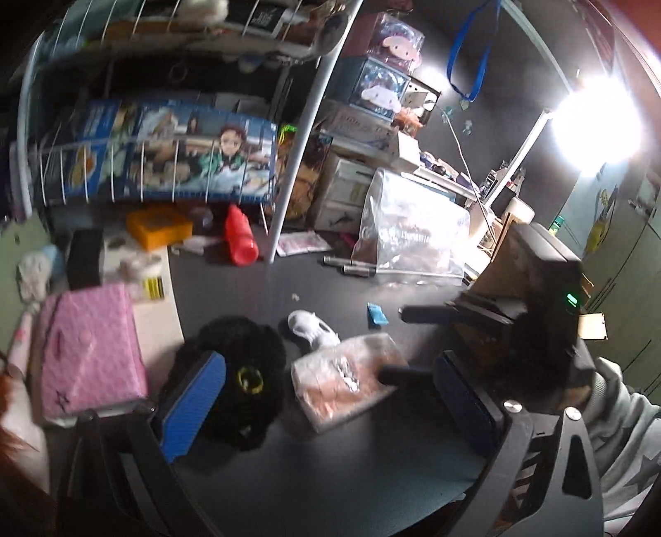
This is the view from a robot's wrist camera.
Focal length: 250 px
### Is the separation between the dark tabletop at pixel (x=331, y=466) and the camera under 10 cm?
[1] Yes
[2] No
[2]

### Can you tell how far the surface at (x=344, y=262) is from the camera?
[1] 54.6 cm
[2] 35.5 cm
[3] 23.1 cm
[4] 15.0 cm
[2]

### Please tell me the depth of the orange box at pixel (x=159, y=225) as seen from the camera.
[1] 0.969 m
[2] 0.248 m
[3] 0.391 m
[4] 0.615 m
[2]

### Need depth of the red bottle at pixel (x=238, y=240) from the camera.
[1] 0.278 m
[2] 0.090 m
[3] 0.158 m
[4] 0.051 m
[1]

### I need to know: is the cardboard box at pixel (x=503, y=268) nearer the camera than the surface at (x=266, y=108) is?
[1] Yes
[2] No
[1]

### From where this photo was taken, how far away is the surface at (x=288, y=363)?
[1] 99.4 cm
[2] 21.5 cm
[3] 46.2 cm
[2]

